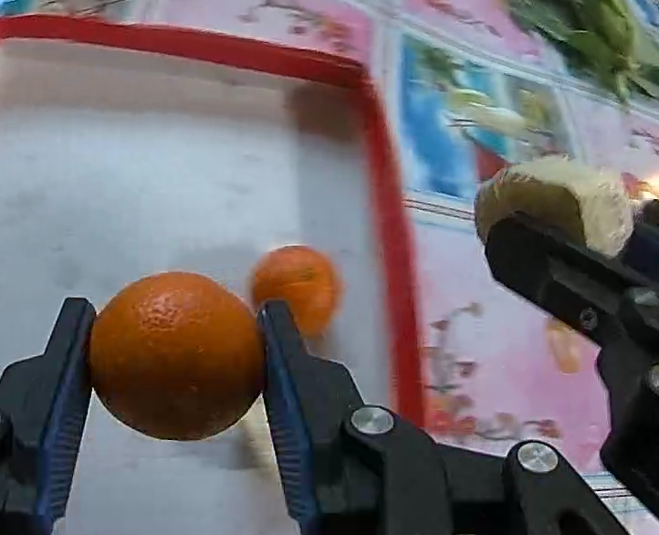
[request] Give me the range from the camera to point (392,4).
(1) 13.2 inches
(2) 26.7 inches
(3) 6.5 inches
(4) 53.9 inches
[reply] (1)
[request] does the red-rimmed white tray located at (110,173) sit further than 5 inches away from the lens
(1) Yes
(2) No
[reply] (1)
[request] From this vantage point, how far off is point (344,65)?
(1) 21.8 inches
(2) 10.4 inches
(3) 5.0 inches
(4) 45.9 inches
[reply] (2)
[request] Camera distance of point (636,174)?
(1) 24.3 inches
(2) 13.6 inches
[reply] (2)
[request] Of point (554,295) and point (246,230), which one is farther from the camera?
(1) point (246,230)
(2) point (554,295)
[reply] (1)
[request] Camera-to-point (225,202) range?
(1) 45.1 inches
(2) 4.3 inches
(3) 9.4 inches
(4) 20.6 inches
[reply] (3)
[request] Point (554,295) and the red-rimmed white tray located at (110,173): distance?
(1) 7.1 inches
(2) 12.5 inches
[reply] (1)
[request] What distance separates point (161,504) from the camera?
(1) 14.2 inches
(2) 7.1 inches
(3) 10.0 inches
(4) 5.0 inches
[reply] (2)
